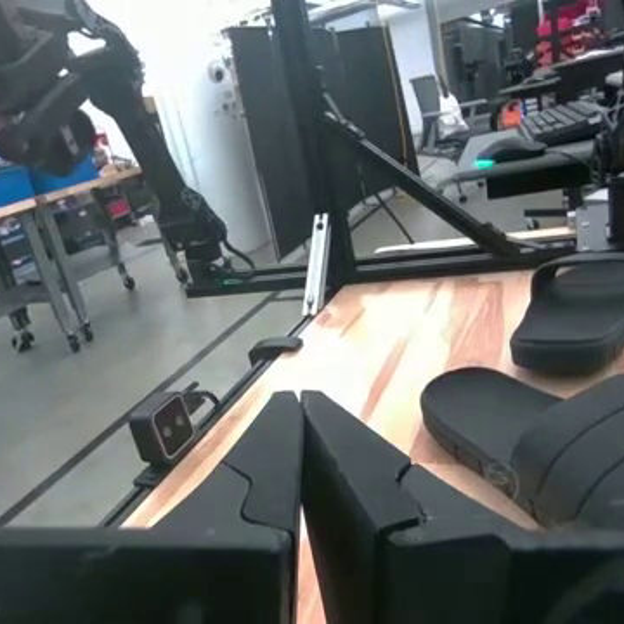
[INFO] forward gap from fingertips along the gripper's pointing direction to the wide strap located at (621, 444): 0.15 m
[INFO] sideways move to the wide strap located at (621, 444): 0.18 m right
